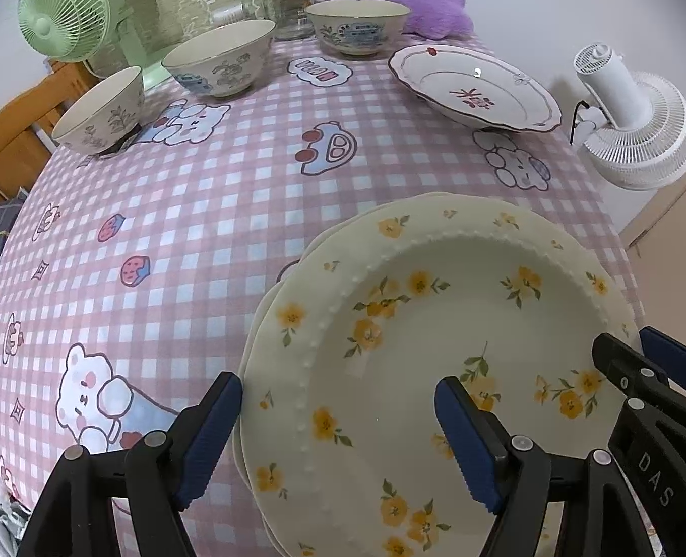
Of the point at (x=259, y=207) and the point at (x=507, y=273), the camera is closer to the point at (x=507, y=273).
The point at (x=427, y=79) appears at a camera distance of 27.1 cm.
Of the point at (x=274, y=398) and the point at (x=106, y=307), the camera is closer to the point at (x=274, y=398).
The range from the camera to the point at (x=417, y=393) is 13.4 cm.
